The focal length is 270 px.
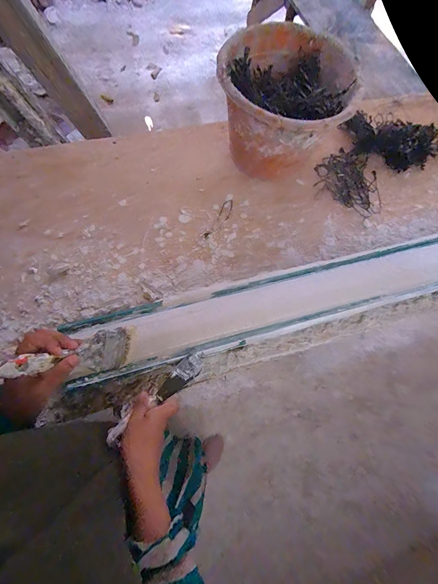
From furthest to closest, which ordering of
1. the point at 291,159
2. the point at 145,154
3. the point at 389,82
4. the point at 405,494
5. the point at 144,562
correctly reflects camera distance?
the point at 405,494
the point at 389,82
the point at 145,154
the point at 291,159
the point at 144,562

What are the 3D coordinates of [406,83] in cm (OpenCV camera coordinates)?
(81.4, -90.4, 118.7)

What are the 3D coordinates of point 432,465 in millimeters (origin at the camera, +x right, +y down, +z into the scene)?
(1052, 854, 1349)

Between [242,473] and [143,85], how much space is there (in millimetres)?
2373

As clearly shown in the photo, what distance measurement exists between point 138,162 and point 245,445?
1183 millimetres

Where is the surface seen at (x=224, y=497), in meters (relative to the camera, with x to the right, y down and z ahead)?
(0.023, 0.861, 1.145)

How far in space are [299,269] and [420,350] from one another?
1335 millimetres

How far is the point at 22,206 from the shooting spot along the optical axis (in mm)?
583

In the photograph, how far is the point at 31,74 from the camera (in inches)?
29.24

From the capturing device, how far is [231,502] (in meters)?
1.14

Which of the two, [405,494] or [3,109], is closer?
[3,109]

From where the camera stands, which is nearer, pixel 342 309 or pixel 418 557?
pixel 342 309

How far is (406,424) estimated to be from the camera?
1.38m

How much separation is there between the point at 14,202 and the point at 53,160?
0.438 feet

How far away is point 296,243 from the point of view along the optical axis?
1.983 feet

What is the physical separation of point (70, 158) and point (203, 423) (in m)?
1.12

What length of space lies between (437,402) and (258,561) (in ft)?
3.66

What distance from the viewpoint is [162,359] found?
17.67 inches

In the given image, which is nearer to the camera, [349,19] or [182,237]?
[182,237]

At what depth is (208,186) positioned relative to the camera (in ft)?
2.10

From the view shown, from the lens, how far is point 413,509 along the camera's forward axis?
128.0 centimetres

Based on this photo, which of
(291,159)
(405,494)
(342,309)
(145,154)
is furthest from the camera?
(405,494)

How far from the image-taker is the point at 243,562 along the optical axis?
1.08 meters
